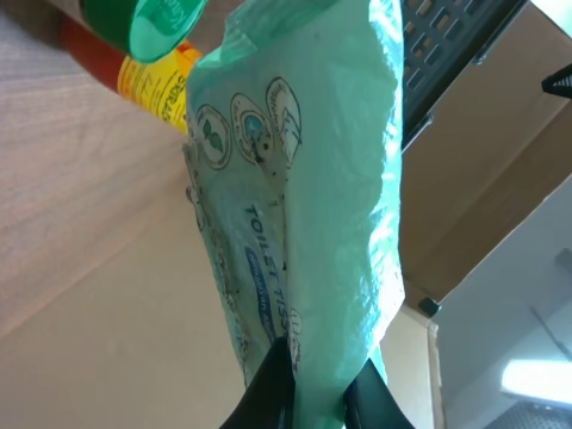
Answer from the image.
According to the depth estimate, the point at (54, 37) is 26.2 centimetres from the camera.
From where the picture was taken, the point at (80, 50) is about 26.0 centimetres away.
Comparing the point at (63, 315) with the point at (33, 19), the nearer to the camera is the point at (33, 19).
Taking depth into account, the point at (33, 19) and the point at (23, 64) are 3.1 centimetres apart.
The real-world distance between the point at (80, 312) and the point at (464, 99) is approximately 90.0 centimetres.
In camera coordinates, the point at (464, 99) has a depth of 89.8 centimetres.
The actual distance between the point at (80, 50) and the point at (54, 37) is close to 1.9 centimetres.
